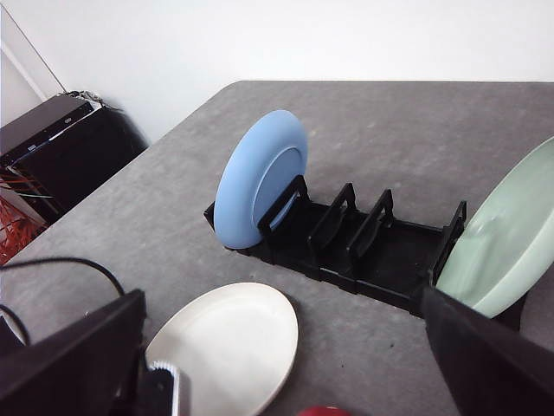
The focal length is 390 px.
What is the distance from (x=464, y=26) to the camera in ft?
2.160

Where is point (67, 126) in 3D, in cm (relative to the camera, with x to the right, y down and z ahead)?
(-90.6, -33.3, 164.0)

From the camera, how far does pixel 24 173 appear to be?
1639mm

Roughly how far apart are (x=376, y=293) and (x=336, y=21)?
1.933 ft

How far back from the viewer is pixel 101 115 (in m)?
1.701

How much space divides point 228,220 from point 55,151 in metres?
1.454

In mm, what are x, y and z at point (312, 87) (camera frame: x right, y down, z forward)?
(65, -278, 917)

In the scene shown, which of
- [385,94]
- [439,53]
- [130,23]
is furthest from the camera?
[130,23]

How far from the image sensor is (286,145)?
0.485 metres

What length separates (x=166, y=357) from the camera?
485 millimetres

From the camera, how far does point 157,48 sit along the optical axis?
124.0 cm

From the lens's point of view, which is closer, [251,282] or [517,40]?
[251,282]

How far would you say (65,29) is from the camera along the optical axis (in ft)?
4.970

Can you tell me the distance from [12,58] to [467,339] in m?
2.450

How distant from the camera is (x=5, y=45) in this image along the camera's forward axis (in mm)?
1902

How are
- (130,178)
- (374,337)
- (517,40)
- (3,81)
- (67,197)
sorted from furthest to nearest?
1. (3,81)
2. (67,197)
3. (130,178)
4. (517,40)
5. (374,337)

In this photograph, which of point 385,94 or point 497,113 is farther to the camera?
point 385,94

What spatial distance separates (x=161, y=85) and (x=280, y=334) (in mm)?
1171

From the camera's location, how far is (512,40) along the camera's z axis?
62.7 centimetres

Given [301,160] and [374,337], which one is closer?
[374,337]

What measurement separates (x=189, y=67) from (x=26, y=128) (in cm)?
92.2

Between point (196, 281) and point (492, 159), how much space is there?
1.513ft

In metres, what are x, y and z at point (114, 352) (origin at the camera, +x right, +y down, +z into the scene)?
(-0.040, 0.034, 0.093)
